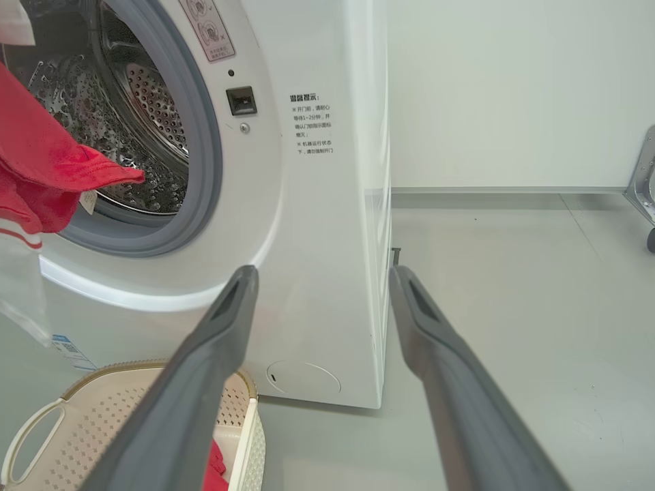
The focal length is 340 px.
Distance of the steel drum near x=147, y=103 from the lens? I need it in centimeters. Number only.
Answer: 64.6
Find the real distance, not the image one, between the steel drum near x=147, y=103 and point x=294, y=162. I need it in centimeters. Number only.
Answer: 55.2
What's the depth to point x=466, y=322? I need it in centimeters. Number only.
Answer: 63.3
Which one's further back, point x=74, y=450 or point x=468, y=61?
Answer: point x=468, y=61
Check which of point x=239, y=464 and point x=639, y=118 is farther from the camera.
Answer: point x=639, y=118
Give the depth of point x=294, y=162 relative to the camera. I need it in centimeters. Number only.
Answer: 26.4
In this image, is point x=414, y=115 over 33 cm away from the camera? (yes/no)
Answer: yes
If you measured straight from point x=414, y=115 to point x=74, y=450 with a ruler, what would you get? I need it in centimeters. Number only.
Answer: 88.0
